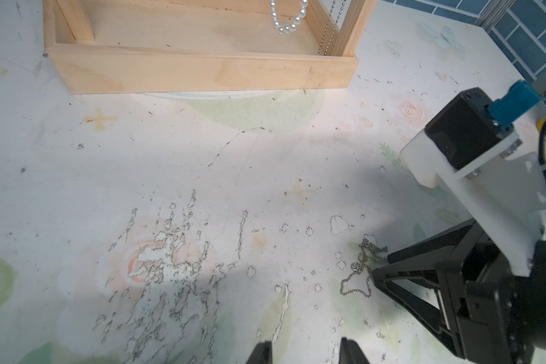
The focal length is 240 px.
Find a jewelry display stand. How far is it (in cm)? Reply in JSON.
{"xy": [132, 38], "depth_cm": 24.6}
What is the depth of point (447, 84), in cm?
42.2
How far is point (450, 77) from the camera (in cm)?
43.9
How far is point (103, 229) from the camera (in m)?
0.168
